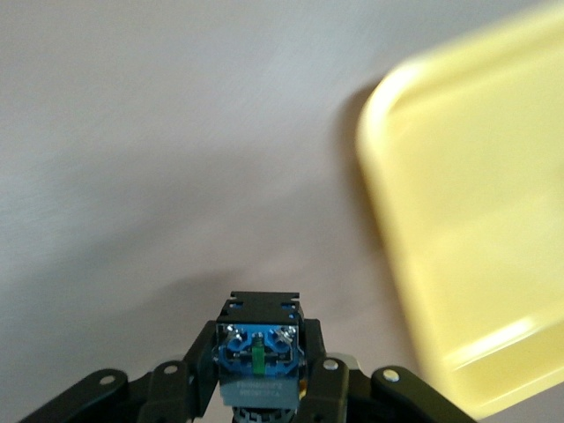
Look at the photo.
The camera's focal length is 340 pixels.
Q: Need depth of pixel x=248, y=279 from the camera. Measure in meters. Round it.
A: 0.23
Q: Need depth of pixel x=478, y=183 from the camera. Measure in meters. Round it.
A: 0.24
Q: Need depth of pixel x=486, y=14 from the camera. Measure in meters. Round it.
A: 0.22
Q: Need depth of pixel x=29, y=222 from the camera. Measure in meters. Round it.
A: 0.20
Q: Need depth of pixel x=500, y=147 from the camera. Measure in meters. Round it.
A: 0.24
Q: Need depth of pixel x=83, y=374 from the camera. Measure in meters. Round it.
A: 0.23
